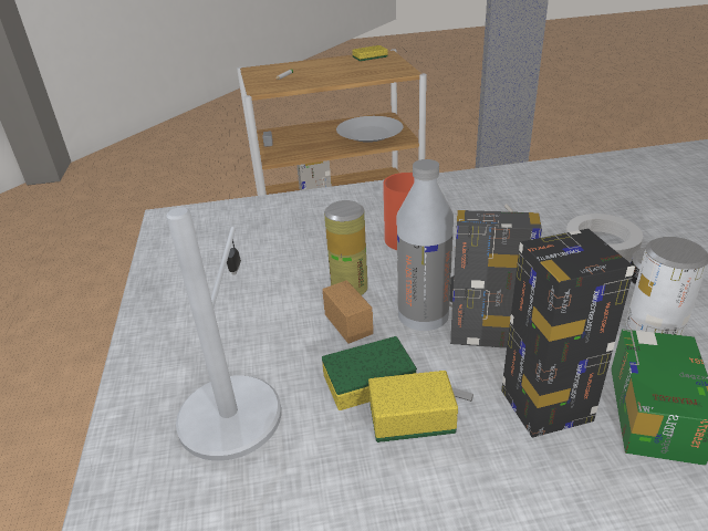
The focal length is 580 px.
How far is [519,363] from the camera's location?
605 mm

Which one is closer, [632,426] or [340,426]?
[632,426]

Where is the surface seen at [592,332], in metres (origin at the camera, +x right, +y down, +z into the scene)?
(0.222, 0.062, 0.543)

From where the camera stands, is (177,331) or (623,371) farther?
(177,331)

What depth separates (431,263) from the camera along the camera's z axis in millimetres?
701

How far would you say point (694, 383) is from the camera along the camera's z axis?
0.578m

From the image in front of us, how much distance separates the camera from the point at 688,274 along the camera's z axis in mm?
648

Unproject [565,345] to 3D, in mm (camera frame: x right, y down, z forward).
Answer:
(198, 75, 543)

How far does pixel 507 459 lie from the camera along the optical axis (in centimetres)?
59.0

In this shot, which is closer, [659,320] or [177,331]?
[659,320]

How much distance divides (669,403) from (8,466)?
149.8 centimetres

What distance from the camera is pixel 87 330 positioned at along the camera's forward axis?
1.863 m

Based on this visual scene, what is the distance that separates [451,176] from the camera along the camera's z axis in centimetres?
113.1

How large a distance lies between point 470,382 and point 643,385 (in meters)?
0.183

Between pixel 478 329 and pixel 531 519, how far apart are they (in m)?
0.237

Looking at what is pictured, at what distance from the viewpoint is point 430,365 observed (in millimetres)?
706

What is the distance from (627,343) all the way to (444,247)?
0.226m
